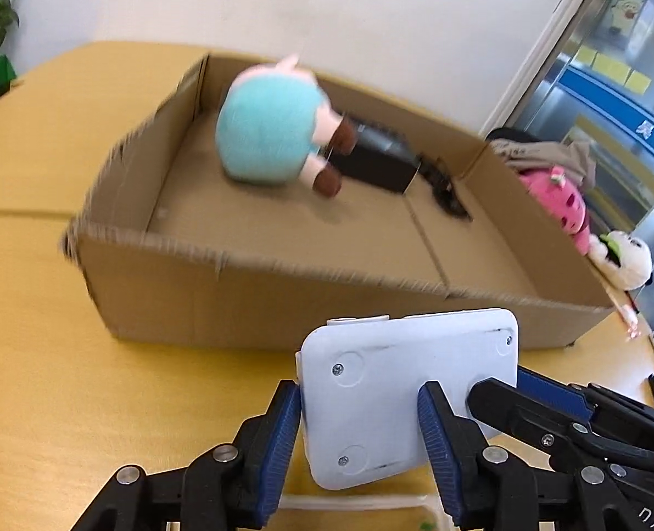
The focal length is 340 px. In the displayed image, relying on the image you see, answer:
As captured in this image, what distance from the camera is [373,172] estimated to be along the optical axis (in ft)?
1.207

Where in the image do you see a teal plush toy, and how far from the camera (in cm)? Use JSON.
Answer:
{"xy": [270, 131], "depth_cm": 24.7}

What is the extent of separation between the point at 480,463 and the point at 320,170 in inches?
9.48

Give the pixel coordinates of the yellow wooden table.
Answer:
(7, 350)

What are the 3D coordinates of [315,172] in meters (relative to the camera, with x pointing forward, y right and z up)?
(0.269, -0.010, 0.076)

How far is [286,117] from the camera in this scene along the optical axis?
0.805ft

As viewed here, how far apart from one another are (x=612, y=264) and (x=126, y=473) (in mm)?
827

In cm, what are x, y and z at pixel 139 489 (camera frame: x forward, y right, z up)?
(5.8, -4.7, -5.1)

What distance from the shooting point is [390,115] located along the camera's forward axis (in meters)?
0.434

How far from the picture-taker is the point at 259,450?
7.7 cm

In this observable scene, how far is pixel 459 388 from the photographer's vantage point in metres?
0.122

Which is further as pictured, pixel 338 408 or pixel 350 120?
pixel 350 120

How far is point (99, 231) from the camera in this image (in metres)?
0.103

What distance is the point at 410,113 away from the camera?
436 millimetres

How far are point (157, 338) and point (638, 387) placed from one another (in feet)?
2.015

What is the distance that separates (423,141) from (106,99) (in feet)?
1.555

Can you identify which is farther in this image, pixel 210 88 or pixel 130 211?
pixel 210 88

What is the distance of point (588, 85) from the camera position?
744mm

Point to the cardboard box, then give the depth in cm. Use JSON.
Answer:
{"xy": [266, 301], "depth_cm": 14.3}

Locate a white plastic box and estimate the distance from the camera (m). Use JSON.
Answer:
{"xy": [397, 388], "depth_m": 0.115}

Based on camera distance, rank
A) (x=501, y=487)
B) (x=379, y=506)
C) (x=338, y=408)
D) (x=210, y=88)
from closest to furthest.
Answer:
(x=501, y=487), (x=338, y=408), (x=379, y=506), (x=210, y=88)
